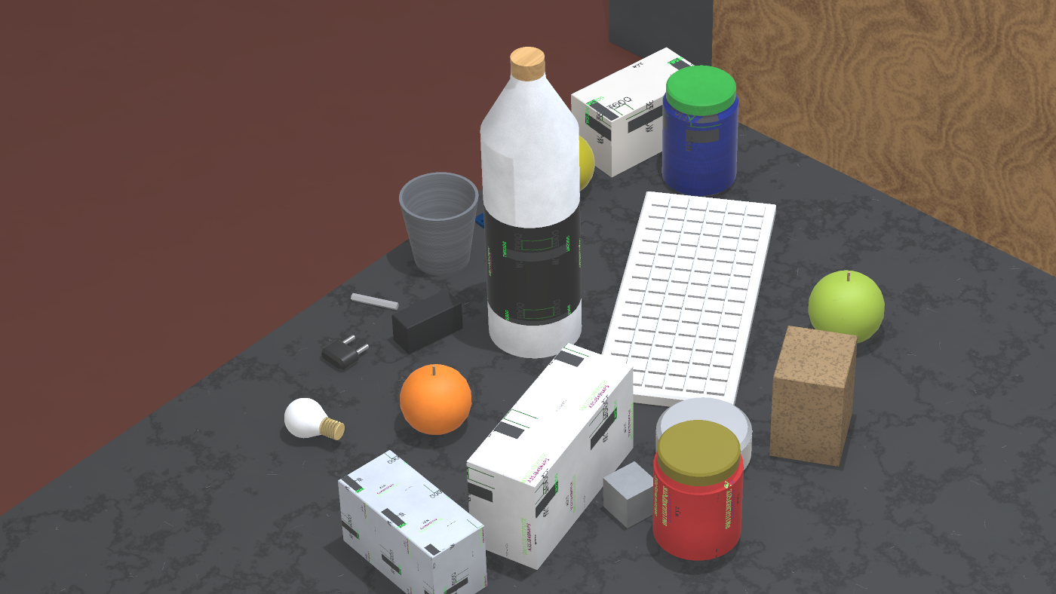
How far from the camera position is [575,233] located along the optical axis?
2457 mm

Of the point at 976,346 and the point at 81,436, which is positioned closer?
the point at 976,346

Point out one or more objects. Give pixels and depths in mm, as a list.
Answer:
- jar [700,131]: 2646 mm

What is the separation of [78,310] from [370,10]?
823 millimetres

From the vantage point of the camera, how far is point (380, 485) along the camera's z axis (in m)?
2.290

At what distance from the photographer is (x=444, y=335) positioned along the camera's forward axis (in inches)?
100.22

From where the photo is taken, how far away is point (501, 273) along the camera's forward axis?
2.470 metres

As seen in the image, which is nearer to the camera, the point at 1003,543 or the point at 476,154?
the point at 1003,543

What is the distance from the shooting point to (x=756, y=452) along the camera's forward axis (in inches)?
95.12

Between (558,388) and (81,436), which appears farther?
(81,436)

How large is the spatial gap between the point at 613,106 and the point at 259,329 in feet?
3.684

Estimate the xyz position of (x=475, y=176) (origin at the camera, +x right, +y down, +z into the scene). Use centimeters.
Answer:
(-7.7, -17.6, 396.2)

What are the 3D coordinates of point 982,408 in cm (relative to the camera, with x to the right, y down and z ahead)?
(41.3, 10.2, 245.4)

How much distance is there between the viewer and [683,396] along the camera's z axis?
2455 millimetres

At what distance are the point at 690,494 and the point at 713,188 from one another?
517 mm

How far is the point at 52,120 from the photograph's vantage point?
13.437 ft

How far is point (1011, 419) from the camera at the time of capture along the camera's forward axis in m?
2.442

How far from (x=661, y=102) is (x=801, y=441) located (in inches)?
18.77
